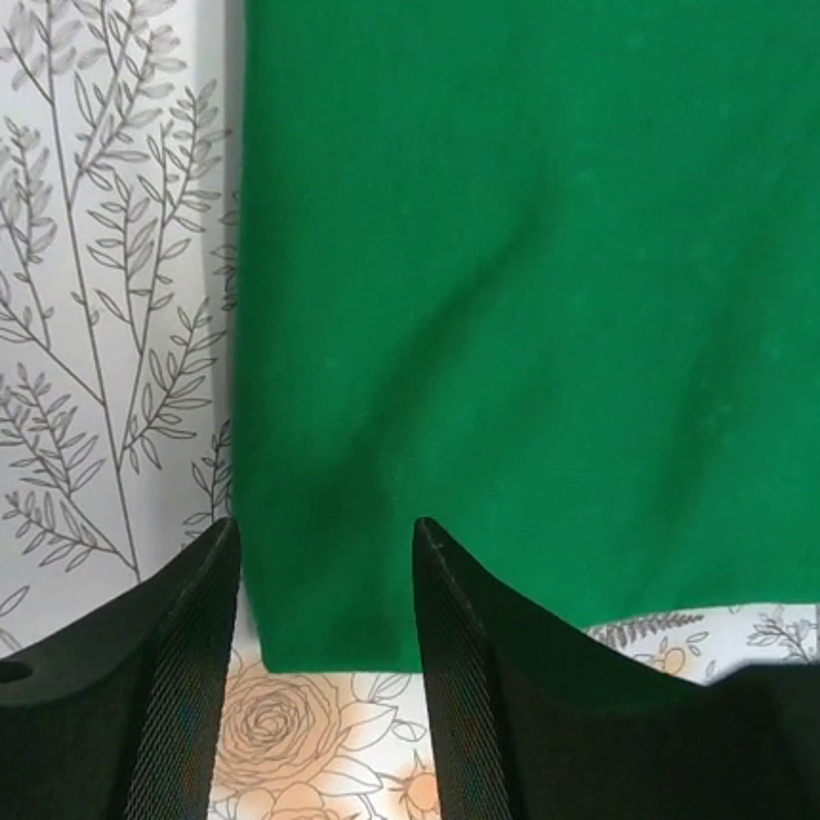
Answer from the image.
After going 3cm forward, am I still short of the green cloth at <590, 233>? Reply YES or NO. YES
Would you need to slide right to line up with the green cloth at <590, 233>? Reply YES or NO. YES
